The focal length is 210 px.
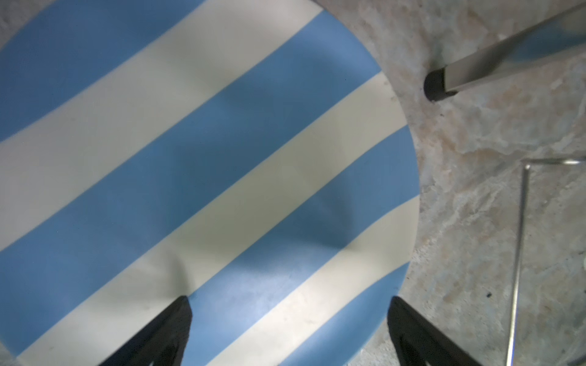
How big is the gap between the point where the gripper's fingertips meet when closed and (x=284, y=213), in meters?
0.041

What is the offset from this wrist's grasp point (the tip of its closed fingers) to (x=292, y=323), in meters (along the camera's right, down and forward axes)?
(0.003, 0.022, 0.025)

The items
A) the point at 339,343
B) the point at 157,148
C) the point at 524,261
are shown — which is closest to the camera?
the point at 157,148

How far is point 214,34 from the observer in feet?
0.305

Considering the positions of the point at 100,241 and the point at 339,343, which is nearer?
the point at 100,241

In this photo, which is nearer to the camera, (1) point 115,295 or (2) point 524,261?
(1) point 115,295

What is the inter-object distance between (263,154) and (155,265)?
74mm

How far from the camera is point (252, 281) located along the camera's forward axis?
0.364ft

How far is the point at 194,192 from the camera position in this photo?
9.9 centimetres

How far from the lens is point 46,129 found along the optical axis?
86 millimetres

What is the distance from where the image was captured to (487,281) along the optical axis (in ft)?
0.492

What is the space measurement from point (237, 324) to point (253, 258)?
0.116 ft

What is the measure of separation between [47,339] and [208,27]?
0.154 meters

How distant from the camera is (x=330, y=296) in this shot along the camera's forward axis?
0.397ft

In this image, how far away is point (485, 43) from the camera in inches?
4.79

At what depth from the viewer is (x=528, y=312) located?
0.163 metres

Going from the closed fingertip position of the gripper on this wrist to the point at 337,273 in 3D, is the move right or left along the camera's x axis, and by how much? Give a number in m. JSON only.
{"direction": "right", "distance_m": 0.029}

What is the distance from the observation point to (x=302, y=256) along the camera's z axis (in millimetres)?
115

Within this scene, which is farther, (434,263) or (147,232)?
(434,263)

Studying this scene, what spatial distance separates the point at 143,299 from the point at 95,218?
0.043 meters

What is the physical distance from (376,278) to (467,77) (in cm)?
10.8

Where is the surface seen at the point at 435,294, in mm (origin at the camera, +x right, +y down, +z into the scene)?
(100, 69, 142)

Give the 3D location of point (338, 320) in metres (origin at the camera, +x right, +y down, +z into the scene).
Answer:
(0.029, 0.074, 0.123)

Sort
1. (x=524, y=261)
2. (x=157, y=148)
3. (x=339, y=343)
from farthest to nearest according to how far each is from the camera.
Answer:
(x=524, y=261), (x=339, y=343), (x=157, y=148)

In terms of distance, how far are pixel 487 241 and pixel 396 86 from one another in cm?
12.3

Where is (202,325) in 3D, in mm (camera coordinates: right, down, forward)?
(-45, 68, 108)

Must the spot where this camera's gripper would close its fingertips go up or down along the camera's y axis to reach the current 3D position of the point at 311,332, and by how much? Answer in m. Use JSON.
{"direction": "down", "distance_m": 0.029}
